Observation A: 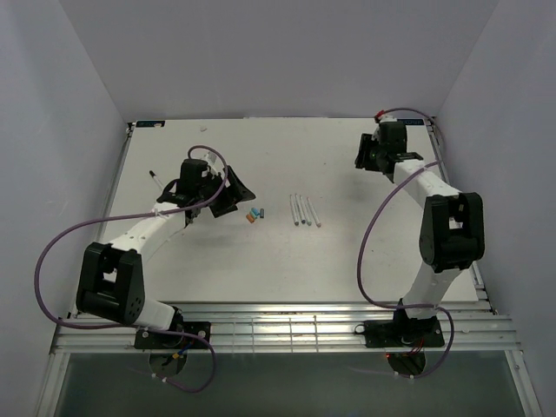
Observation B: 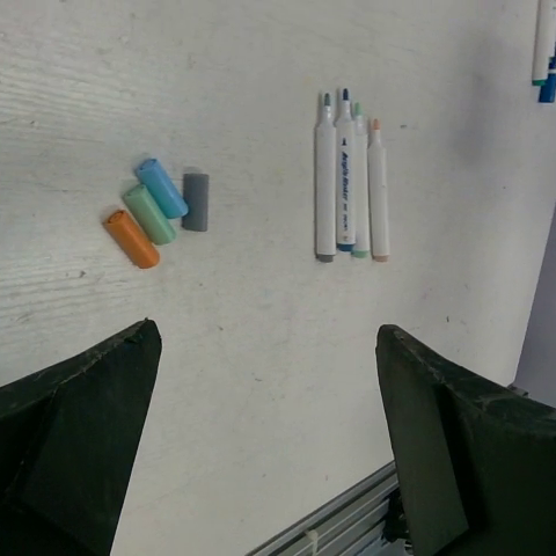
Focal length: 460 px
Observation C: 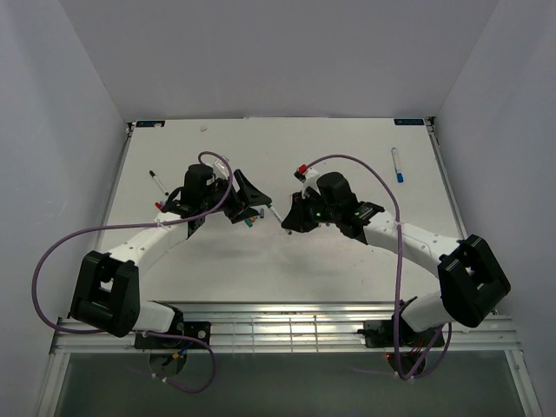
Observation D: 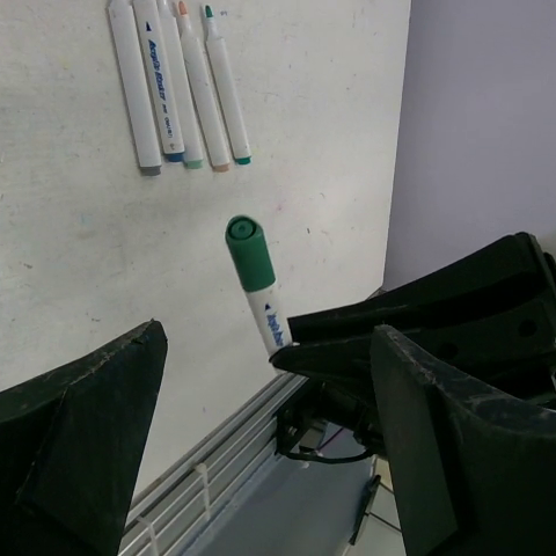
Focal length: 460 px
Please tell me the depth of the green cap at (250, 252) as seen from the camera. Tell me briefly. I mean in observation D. About 15.0 cm from the camera.
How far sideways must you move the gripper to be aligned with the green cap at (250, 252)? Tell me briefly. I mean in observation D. Probably 0.5 cm to the left.
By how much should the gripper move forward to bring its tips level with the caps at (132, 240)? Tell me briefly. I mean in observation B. Roughly 7.4 cm ahead of the tips.
